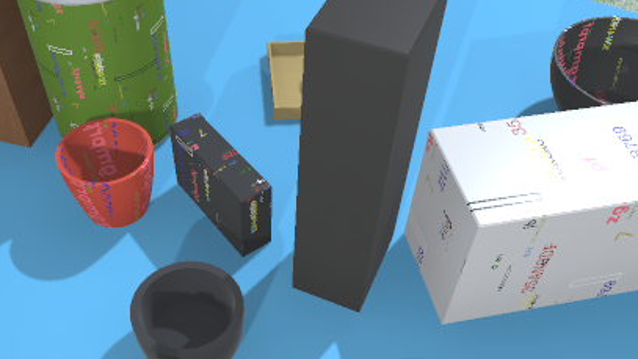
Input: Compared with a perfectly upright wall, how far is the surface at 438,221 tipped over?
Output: 0°.
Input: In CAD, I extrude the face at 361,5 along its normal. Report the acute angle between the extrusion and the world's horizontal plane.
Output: 90°.
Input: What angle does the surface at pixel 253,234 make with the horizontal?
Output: 90°.
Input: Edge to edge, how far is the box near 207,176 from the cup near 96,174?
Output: 11 millimetres.
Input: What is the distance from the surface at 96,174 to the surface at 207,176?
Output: 77 millimetres.
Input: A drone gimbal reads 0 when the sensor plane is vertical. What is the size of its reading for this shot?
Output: 46°.
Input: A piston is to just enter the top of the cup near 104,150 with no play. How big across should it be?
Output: 45 millimetres.
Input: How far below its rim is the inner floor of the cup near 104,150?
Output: 36 millimetres.
